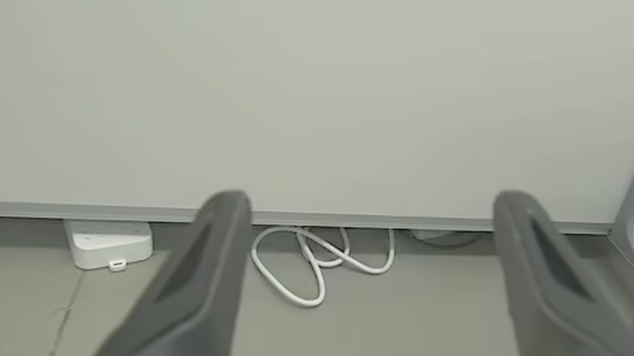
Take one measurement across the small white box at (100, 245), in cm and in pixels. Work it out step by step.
Physical size ≈ 9.4 cm
Edge pixels: (69, 244), (151, 247)
Size in pixels = √((151 − 69)² + (247 − 244)²) = 82 px
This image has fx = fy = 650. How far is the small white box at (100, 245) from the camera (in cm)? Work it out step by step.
Distance from the camera = focal length × physical size ÷ size in pixels = 650 × 9.4 ÷ 82 = 74.5 cm
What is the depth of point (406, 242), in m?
0.942
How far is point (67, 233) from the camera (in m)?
0.817
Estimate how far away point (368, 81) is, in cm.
74.8
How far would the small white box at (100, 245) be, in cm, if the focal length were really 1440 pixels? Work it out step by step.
Distance from the camera = focal length × physical size ÷ size in pixels = 1440 × 9.4 ÷ 82 = 165.1 cm
